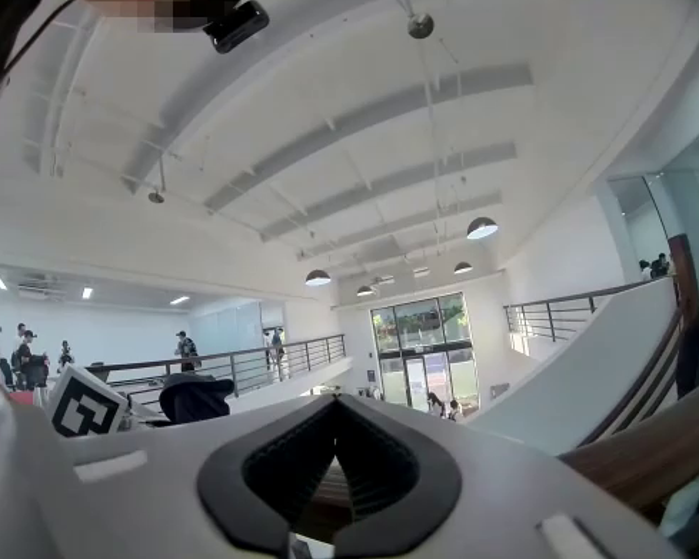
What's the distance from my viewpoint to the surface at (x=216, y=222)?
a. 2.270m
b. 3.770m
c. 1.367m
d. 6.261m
b
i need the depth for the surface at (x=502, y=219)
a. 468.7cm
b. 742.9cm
a
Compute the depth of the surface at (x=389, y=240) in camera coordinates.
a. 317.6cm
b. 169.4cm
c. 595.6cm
c
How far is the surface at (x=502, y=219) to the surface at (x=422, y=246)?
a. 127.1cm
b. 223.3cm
b
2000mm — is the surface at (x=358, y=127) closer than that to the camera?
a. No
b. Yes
a
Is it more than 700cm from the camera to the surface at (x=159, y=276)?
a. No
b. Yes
a
